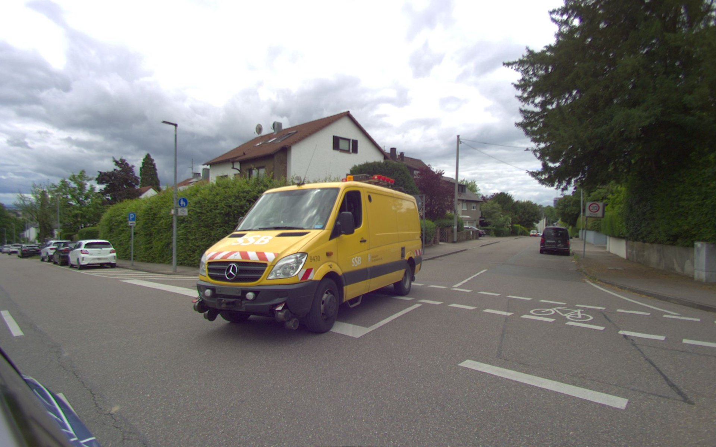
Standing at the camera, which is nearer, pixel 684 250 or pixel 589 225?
pixel 684 250

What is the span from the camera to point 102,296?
9557 millimetres

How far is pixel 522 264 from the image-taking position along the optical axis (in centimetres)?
1823

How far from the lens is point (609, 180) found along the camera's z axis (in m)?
13.0

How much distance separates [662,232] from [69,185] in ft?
196

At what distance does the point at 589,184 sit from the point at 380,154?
18.7m

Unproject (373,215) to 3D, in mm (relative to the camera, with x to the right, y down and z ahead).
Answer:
(399, -113, 6902)

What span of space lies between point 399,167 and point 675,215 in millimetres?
12432

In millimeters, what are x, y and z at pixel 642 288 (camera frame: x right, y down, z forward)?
(7826, 1735, 10027)

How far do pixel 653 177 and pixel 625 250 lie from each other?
6641mm

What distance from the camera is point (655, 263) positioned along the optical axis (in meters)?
16.0

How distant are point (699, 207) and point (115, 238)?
32632 mm

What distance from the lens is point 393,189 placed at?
9533 millimetres

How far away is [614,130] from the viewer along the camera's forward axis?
11.7 m

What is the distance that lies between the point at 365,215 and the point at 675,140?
11553 mm

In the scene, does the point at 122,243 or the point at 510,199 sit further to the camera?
the point at 510,199

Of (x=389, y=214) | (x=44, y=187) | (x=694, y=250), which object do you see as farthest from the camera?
(x=44, y=187)

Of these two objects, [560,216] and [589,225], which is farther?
[560,216]

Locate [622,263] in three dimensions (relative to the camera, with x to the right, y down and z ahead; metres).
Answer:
(13.36, 2.02, 18.42)

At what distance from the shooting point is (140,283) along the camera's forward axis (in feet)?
41.0

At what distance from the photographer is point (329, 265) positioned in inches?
210

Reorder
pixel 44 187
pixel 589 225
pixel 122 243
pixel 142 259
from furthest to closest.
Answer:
pixel 589 225, pixel 44 187, pixel 122 243, pixel 142 259

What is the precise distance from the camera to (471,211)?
220ft
